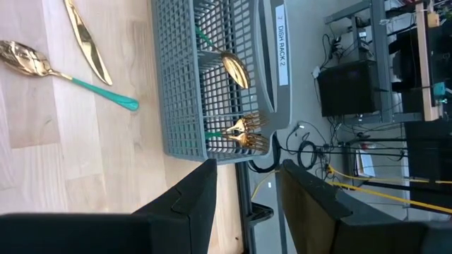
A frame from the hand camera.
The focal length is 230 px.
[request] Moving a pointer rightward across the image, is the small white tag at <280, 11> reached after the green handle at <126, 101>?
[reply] yes
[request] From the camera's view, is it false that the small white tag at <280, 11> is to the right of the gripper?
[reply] no
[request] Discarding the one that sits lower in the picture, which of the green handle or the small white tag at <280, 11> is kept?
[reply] the small white tag
